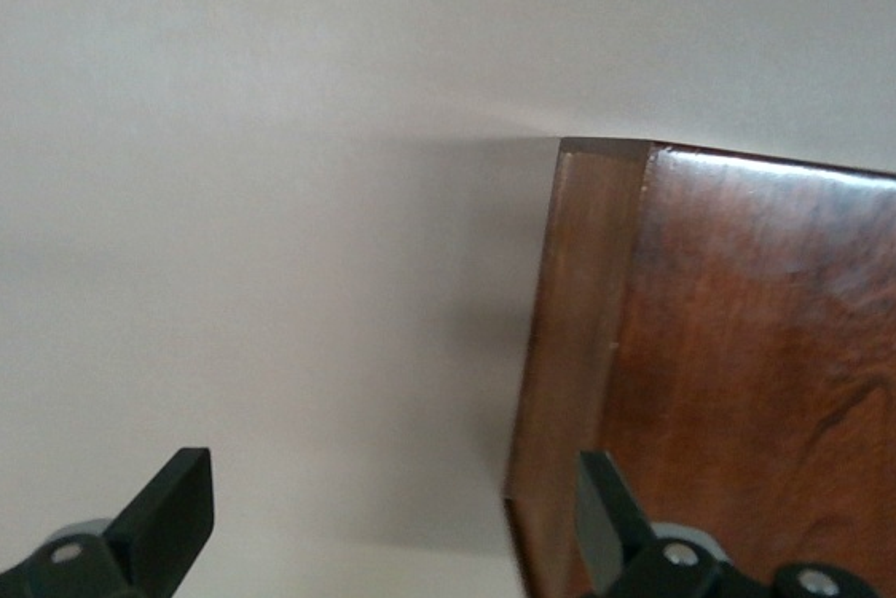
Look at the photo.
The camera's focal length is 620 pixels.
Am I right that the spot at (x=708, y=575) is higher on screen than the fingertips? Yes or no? no
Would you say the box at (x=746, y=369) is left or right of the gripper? right
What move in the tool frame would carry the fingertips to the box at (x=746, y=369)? 18.8 cm to the right, 2.2 cm down, 18.3 cm forward
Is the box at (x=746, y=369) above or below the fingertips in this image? above
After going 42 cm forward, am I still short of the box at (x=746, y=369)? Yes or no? no
